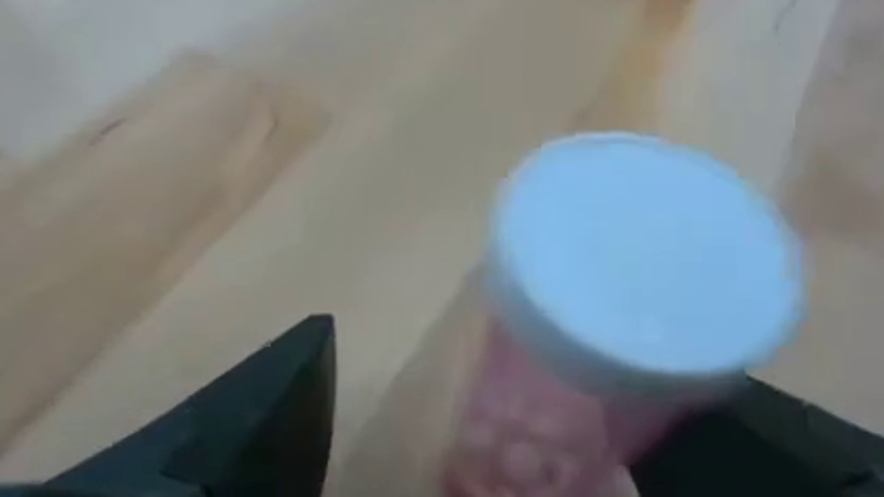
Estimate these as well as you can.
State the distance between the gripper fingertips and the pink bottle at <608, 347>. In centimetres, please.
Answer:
5.3
